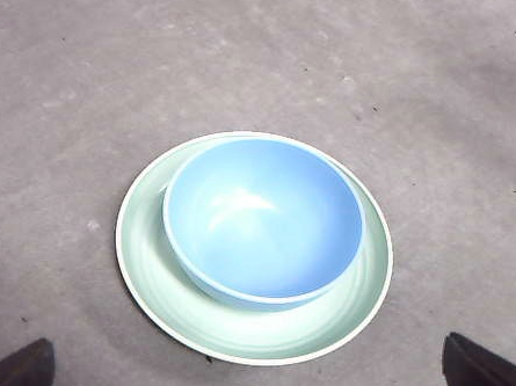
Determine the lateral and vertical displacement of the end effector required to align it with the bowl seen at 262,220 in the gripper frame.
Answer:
right by 0.008 m; down by 0.072 m
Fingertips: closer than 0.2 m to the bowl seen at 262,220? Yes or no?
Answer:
no
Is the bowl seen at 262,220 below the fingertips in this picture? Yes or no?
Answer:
no
